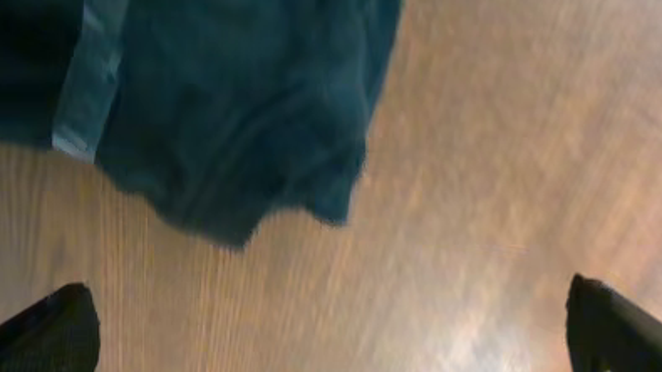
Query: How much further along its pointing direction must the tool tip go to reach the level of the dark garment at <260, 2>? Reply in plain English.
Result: Depth-wise, along the approach, the dark garment at <260, 2> lies in front of the fingers by 89 mm.
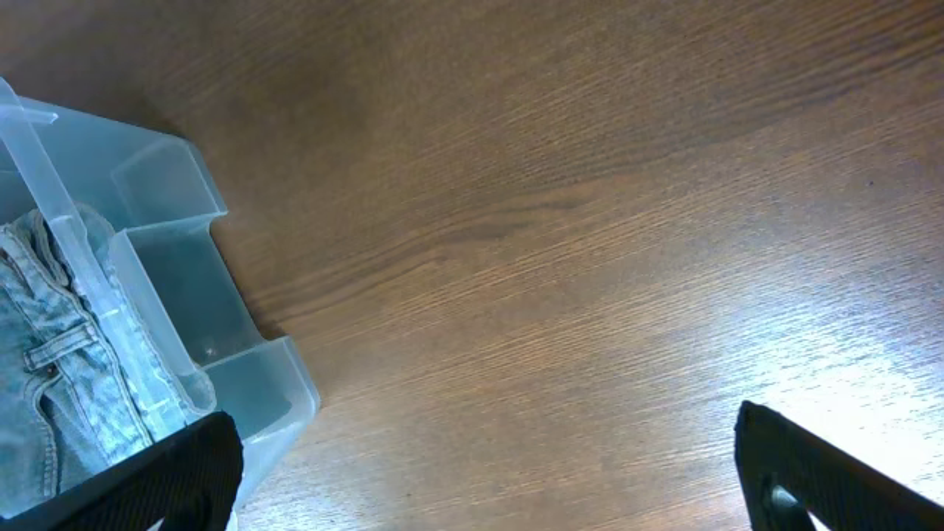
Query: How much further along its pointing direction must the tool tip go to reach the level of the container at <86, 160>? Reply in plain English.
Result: Depth-wise, along the approach, the container lies in front of the fingers by 237 mm.
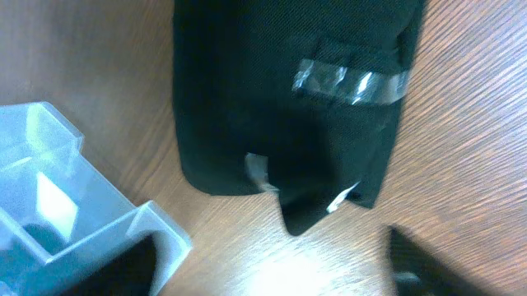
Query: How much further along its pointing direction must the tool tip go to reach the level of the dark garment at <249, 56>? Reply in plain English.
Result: Depth-wise, along the approach, the dark garment at <249, 56> lies in front of the fingers by 102 mm.
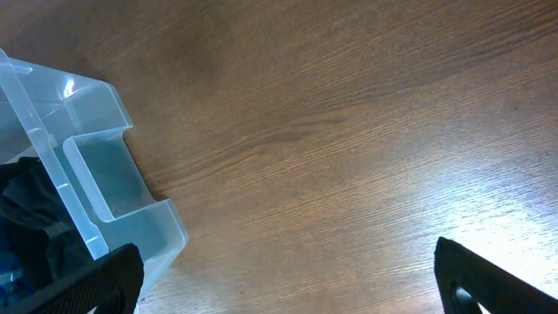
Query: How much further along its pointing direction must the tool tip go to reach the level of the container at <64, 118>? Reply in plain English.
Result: Depth-wise, along the approach, the container lies in front of the fingers by 285 mm.
